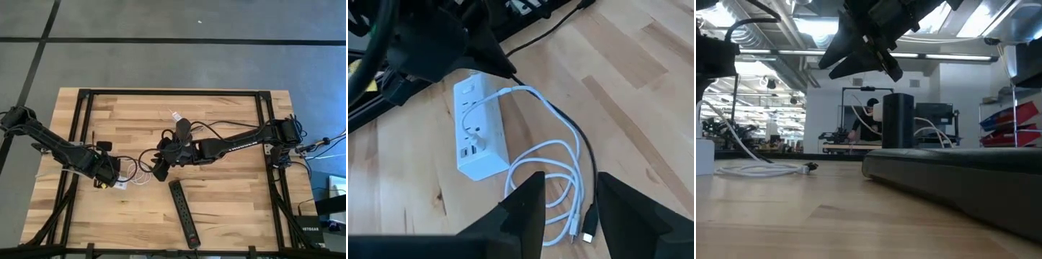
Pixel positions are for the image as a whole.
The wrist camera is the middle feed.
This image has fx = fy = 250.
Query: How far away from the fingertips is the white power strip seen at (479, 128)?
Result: Close to 0.207 meters.
